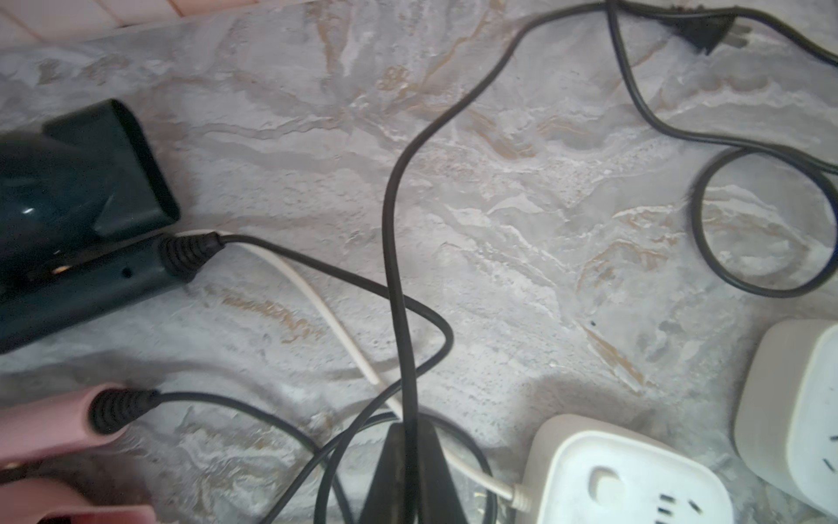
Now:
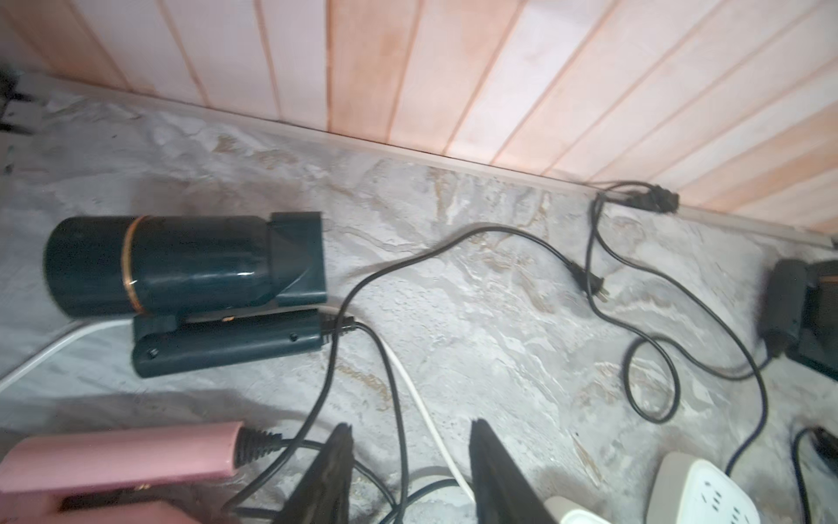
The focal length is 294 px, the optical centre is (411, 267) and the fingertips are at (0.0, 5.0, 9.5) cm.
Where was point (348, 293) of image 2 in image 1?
[221, 207]
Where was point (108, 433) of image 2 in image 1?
out of view
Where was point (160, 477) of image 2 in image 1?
[15, 455]
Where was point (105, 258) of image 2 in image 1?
out of view
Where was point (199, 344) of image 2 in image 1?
[28, 306]
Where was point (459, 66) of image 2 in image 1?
out of view
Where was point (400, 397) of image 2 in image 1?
[311, 321]
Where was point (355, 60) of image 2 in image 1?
out of view
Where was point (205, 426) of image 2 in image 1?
[69, 394]
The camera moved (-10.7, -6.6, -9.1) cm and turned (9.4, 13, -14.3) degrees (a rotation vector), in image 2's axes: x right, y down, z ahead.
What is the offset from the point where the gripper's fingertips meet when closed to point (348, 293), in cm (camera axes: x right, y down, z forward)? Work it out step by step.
In image 1: (221, 207)
Lens distortion: small
Corrected for the turn = (221, 207) rotated by (-9.4, -13, 14.3) degrees = (139, 188)
Shift in x = 139 - 348 = -209 px
Pixels from centre = 139 - 411 = -272 px
Depth = (focal length * move right - pixels from centre * move ahead) / shift = (294 * (-10.7) - (-272) * (-9.1)) / (-209) = (-3145.8 - 2475.2) / (-209) = -5621 / (-209) = 26.9 cm
Right of the camera ~ -5.8 cm
Down from the camera ~ 2.2 cm
From the fingertips = (right, down, depth) - fingertips = (-5.8, 2.2, 26.9) - (0.0, 5.0, 9.5) = (-5.8, -2.8, 17.4) cm
Would the fingertips close on that exact spot? no
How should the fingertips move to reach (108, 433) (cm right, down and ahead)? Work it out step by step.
In image 1: out of view, so can't triangulate
Depth ~ 18.8 cm
Right of the camera ~ -19.5 cm
Down from the camera ~ 10.0 cm
From the fingertips = (right, down, depth) - fingertips = (-19.5, 10.0, 18.8) - (0.0, 5.0, 9.5) = (-19.5, 5.0, 9.3) cm
Would the fingertips close on that exact spot? no
